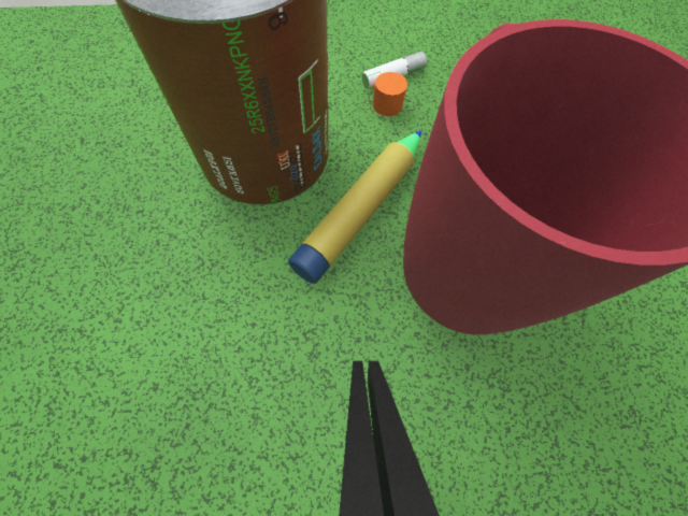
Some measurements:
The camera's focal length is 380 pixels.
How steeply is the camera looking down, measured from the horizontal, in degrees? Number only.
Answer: 66
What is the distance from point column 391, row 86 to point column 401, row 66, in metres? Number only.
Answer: 0.029
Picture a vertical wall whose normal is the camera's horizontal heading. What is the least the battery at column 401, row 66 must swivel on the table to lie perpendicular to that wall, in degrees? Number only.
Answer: 58
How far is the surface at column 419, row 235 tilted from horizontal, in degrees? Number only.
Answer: 87
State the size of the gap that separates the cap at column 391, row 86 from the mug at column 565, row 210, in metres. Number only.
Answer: 0.045
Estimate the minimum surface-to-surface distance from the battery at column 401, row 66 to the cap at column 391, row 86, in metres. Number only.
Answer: 0.005
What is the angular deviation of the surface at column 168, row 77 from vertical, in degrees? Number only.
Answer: 1
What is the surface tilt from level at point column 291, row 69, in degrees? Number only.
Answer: 90
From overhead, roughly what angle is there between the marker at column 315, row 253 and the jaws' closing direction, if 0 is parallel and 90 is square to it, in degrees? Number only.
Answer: 54
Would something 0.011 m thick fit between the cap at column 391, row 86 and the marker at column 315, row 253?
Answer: Yes.
